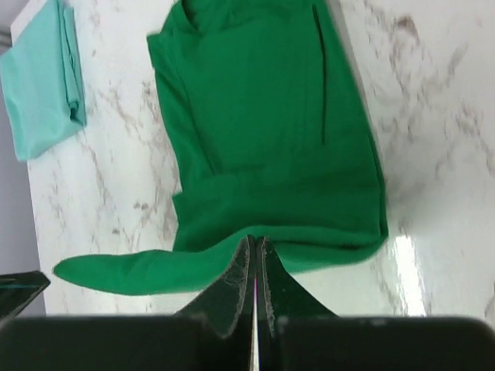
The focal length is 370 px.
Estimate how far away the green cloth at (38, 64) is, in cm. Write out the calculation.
Real size ≈ 19.9 cm
Edge pixels: (33, 19), (50, 147)
Size in the image = √((50 - 33)² + (147 - 19)²) = 129 px
Depth = focal length × real size / size in the image = 370 × 19.9 / 129 = 57.1 cm
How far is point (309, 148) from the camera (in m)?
0.291
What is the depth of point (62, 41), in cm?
52.9
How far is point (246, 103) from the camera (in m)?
0.330
